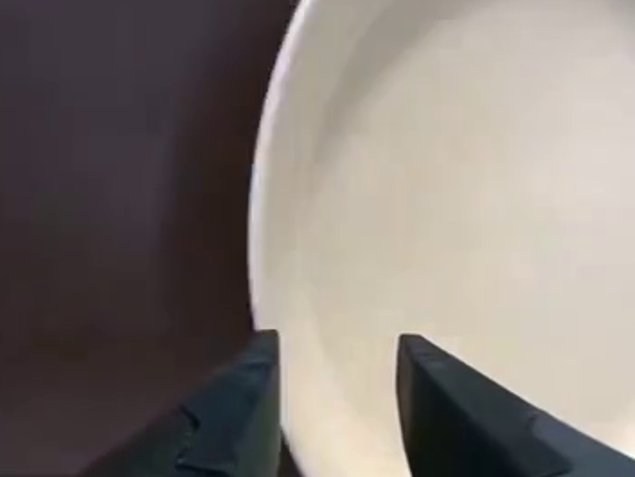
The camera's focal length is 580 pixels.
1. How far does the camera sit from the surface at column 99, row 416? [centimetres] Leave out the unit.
14.6
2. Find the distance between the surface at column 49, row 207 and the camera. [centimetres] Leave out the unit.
13.9
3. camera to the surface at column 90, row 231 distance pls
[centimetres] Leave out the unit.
14.4
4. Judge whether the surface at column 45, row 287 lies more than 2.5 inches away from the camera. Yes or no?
Yes
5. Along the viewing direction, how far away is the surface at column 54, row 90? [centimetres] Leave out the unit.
13.9
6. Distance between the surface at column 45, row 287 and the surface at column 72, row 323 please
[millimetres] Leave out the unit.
11
